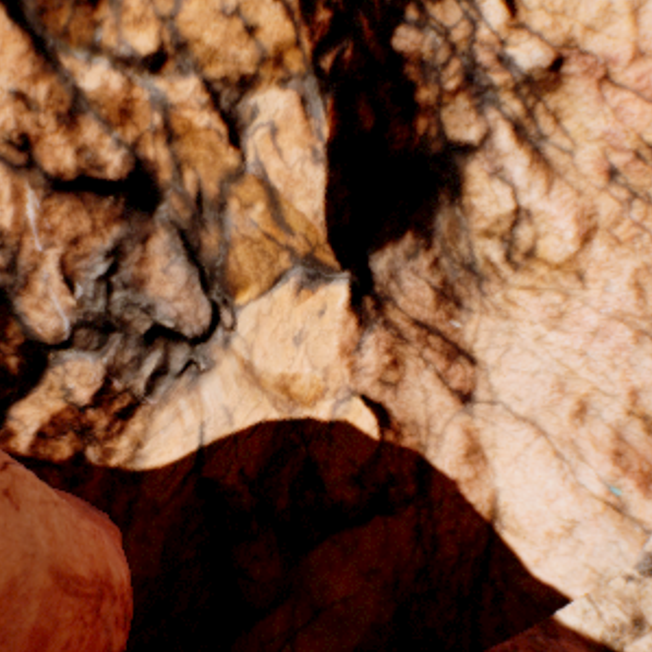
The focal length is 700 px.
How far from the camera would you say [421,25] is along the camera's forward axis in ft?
43.8

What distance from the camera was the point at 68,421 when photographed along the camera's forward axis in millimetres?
14286

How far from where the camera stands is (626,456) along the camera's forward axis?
10.9 meters

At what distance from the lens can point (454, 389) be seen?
12.5 metres

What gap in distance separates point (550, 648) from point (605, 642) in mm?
992

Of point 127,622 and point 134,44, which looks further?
point 134,44

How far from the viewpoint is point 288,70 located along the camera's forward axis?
12660 mm

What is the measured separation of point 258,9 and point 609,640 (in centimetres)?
1112

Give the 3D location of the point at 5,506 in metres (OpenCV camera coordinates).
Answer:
(-2.65, 1.50, 5.43)

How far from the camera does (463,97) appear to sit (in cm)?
1360

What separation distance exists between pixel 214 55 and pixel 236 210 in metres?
2.77

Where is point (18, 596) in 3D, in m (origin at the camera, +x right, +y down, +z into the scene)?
(-2.40, 2.11, 5.08)

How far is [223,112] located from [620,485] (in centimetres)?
930

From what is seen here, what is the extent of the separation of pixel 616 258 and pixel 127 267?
966 centimetres

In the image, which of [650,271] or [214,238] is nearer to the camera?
[650,271]

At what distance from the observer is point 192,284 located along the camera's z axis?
15151 mm

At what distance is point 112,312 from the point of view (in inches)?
613

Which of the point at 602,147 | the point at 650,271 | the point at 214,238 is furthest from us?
the point at 214,238

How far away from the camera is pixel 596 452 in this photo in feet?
35.9

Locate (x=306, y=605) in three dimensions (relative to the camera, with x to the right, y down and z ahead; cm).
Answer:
(-33, 433, 1041)

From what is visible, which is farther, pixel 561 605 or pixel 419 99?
pixel 419 99

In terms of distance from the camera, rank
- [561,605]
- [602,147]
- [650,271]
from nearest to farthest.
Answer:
[561,605]
[650,271]
[602,147]

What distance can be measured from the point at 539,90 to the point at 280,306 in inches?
241
